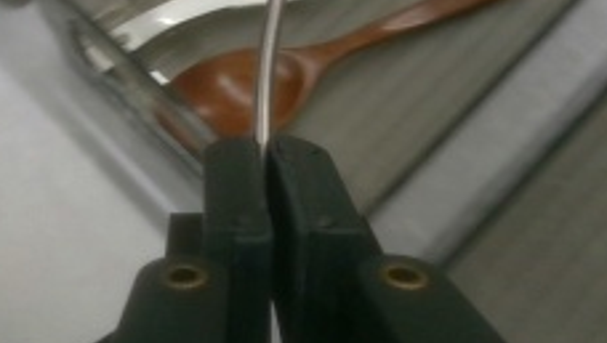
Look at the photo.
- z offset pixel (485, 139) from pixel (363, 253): 7.0 inches
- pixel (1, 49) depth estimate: 9.6 inches
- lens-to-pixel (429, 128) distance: 9.9 inches
